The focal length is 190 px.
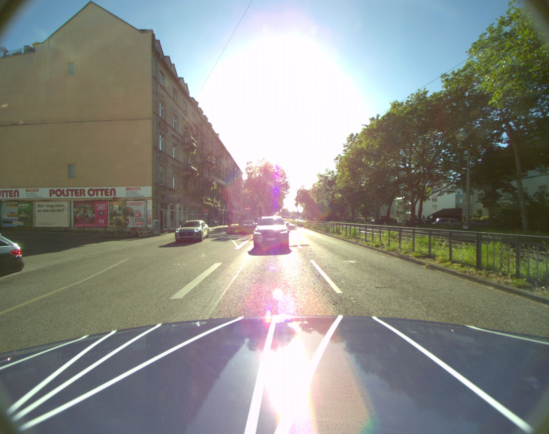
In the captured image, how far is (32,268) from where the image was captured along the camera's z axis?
284 inches

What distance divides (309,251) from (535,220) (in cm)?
2289

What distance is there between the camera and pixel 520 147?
20416mm

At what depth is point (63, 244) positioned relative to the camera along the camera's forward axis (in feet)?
41.0

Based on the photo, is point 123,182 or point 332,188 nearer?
point 123,182

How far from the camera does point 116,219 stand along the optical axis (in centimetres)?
1840

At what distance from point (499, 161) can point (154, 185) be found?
39296 millimetres

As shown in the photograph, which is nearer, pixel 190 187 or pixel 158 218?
pixel 158 218

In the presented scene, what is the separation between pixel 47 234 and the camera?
17191 mm

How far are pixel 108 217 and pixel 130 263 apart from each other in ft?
48.0

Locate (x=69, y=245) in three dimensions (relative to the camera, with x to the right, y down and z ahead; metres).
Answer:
(-12.79, 1.65, 11.97)

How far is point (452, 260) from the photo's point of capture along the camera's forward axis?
5362 millimetres

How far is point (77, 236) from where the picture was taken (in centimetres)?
1650

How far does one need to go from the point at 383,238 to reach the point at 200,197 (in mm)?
26202

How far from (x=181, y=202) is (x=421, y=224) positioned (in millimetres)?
33999

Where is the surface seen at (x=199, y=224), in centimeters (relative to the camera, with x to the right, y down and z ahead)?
(-601, 41, 1529)

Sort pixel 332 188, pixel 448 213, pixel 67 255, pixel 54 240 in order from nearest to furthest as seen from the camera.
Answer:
pixel 67 255 < pixel 54 240 < pixel 448 213 < pixel 332 188

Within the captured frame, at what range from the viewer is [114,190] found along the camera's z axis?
60.7 ft

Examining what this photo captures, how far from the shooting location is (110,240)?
1480 centimetres

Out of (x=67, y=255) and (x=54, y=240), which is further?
(x=54, y=240)

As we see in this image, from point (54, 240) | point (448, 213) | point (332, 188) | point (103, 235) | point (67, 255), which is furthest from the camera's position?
point (332, 188)

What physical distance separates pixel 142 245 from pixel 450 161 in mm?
41211

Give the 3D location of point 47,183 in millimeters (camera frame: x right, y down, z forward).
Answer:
(-22811, -3571, 19256)
